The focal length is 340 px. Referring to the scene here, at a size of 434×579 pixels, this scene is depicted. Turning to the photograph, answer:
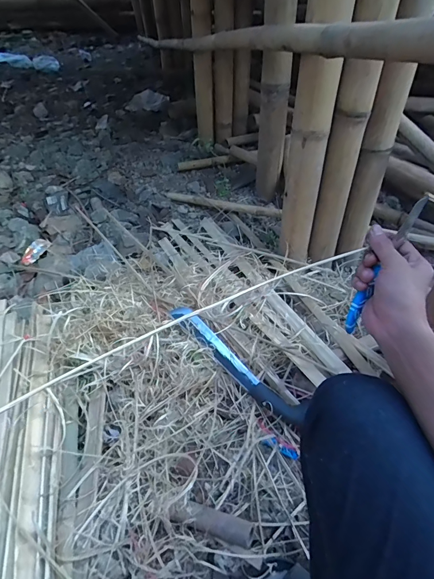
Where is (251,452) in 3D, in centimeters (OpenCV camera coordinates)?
(6.7, 31.9, 66.7)

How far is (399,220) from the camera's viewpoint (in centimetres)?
119.7

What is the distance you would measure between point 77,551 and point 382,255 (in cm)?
65.3

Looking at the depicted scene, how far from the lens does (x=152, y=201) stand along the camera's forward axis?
138.6 centimetres

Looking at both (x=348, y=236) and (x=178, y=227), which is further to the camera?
(x=178, y=227)

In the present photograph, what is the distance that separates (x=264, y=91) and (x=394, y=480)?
1185 millimetres

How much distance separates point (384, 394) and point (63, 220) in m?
1.20

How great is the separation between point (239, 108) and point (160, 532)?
164.0 centimetres

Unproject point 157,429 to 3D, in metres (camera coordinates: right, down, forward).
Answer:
(-0.120, 0.280, 0.683)

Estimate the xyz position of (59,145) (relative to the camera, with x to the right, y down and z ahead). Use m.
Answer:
(-0.754, -0.694, 1.643)

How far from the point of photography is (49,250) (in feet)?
3.72

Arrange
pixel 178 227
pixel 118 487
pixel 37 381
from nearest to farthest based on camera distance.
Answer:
pixel 118 487 → pixel 37 381 → pixel 178 227

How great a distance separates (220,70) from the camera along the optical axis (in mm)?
1495

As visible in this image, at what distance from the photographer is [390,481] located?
322 mm

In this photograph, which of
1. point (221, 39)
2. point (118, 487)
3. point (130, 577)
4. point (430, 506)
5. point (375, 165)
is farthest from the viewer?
point (221, 39)

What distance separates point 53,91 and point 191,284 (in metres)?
2.19

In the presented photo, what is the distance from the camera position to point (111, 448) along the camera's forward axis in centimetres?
68.9

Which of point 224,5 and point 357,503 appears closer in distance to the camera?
point 357,503

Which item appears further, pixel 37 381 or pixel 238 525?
pixel 37 381

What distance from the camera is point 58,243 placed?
1171 millimetres

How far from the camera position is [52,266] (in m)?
1.07

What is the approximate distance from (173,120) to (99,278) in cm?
128.9

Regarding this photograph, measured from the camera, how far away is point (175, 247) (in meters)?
1.12
